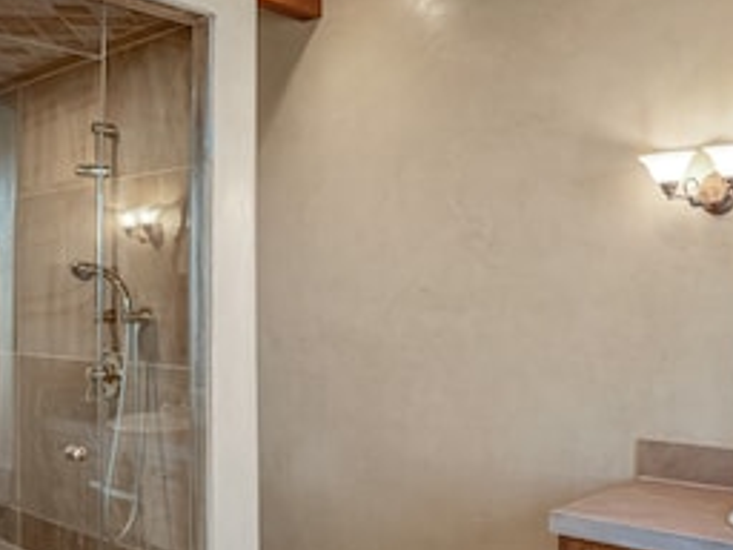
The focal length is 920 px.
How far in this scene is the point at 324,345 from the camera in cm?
433

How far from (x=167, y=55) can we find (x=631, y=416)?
79.4 inches

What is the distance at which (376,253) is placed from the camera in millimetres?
4125

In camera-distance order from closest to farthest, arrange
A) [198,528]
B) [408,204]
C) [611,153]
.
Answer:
[198,528]
[611,153]
[408,204]

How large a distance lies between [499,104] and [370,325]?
1134 mm

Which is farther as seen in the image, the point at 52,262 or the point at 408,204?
the point at 408,204

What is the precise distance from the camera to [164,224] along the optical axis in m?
2.97

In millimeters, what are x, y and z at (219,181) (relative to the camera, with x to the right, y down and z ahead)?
(-449, -282, 2846)

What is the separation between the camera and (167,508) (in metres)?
2.94

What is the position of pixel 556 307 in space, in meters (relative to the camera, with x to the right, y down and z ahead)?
(0.73, 0.13, 3.51)

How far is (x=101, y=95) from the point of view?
3046 mm

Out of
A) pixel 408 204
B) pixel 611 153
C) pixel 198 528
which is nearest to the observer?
pixel 198 528

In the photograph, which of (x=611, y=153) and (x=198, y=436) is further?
(x=611, y=153)

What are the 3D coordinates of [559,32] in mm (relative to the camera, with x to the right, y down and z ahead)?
(742, -923, 3528)

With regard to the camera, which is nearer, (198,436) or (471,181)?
(198,436)

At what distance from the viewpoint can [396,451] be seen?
4.02 meters

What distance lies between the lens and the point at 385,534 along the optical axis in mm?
4054

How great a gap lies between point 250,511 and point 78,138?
138cm

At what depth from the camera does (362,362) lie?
4168 millimetres

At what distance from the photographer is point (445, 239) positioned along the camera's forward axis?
3.86m

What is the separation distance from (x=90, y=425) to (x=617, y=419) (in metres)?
1.87

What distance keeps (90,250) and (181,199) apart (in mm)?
477

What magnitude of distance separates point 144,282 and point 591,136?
5.60 ft
